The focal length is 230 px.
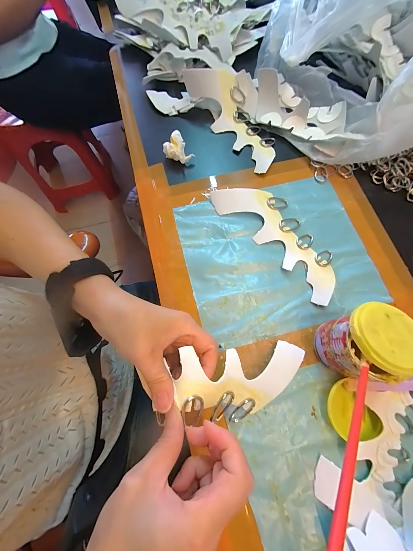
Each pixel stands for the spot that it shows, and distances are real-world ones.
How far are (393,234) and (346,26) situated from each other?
1.038 feet

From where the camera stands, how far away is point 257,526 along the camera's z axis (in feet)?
0.730

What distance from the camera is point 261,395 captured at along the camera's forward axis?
9.68 inches

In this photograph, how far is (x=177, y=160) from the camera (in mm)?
365

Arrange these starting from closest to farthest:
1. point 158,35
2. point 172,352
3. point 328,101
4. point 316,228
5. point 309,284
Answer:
point 172,352 → point 309,284 → point 316,228 → point 328,101 → point 158,35

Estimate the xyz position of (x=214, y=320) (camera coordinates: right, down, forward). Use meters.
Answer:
(0.010, 0.057, 0.287)

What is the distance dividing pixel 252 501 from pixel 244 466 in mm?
133

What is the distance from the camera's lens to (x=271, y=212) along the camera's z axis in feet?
1.095

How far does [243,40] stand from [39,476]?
727 mm

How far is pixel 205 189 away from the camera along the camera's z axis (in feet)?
1.150

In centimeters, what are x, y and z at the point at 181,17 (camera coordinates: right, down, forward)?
(-4.5, -46.4, 41.2)

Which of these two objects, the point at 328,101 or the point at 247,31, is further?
the point at 247,31

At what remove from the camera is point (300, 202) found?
1.137 feet

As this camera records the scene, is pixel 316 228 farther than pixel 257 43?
No

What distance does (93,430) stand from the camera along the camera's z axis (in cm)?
30.4

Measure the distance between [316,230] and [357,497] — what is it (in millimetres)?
302

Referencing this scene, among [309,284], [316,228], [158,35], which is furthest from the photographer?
[158,35]

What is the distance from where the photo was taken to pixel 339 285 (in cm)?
30.2

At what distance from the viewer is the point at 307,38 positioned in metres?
0.332

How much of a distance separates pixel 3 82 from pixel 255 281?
2.973 feet

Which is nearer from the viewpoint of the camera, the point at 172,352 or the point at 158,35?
the point at 172,352

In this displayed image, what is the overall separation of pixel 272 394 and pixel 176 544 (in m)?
0.152

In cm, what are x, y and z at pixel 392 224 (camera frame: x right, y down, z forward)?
(27.5, -7.6, 33.9)
